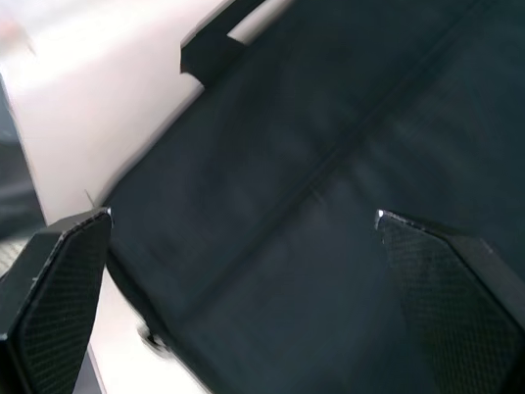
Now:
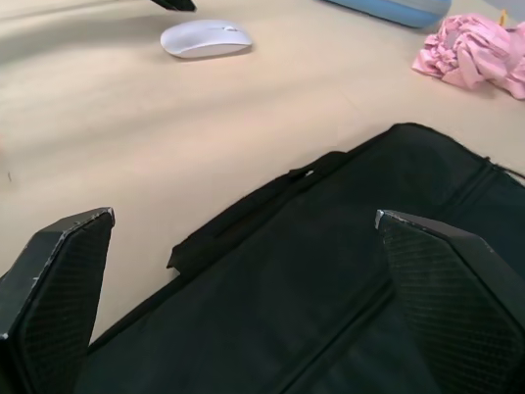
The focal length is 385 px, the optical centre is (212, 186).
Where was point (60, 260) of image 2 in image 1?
on the gripper
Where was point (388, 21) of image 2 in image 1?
out of view
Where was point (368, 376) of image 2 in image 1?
[400, 135]
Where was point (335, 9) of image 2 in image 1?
out of view
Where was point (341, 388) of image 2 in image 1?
[370, 151]
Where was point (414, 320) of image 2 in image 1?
on the gripper
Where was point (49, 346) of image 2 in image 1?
on the gripper
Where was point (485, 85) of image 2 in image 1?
out of view
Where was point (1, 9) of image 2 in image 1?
out of view
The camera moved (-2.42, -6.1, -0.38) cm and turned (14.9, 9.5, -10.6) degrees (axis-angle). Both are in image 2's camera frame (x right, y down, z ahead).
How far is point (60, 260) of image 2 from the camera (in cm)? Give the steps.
Match in image 1: it moves with the camera, so can't triangulate
Depth by eye ≈ 6.9 cm
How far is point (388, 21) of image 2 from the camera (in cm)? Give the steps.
Match in image 1: out of view, so can't triangulate
Depth by eye ≈ 53.5 cm
